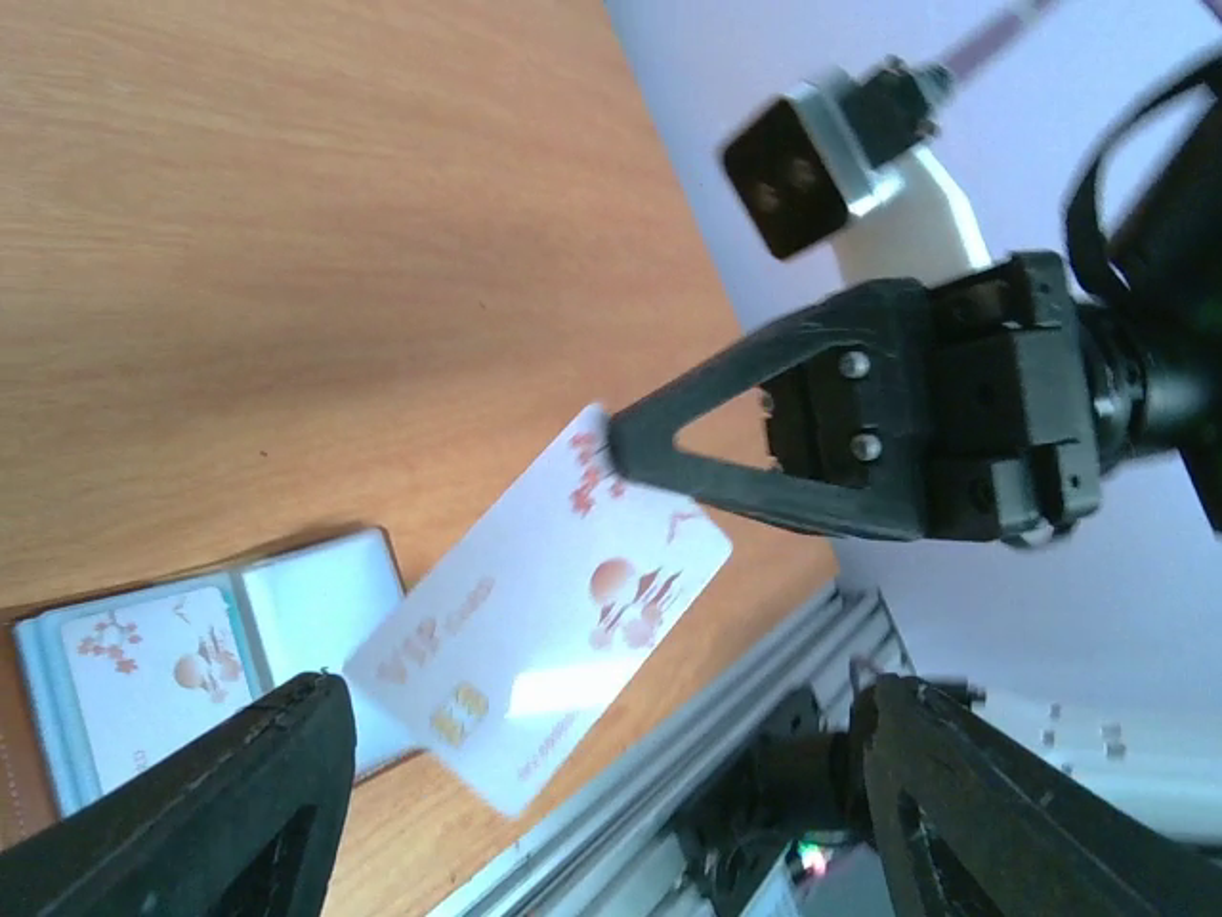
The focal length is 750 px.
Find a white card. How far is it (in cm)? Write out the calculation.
Position in the image: (503, 658)
Edges: (428, 743), (656, 489)
Size in the image = √((656 - 428)² + (743 - 489)²) = 341 px
Physical size ≈ 7.9 cm
Distance from the camera = focal length × physical size / size in the image = 750 × 7.9 / 341 = 17.4 cm
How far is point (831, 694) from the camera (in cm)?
62.4
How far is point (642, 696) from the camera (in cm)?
45.9
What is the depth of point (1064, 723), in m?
0.400
